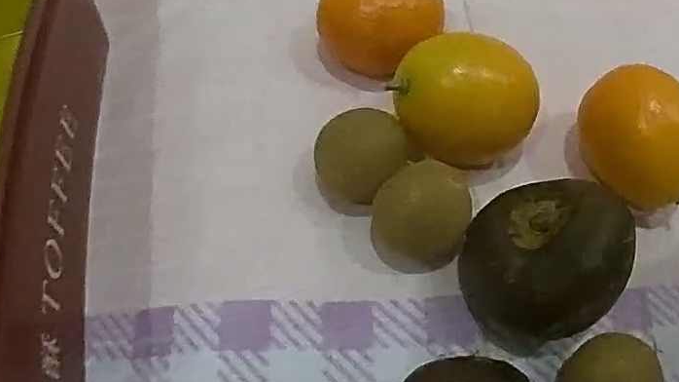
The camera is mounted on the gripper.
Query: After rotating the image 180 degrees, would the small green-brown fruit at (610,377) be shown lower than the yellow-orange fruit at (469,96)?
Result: no
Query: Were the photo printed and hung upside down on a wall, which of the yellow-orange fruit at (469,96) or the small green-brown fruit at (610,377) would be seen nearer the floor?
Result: the yellow-orange fruit
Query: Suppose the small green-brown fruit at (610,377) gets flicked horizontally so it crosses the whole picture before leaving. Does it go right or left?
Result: left
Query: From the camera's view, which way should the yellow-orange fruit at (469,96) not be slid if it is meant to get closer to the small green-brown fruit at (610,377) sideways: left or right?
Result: left
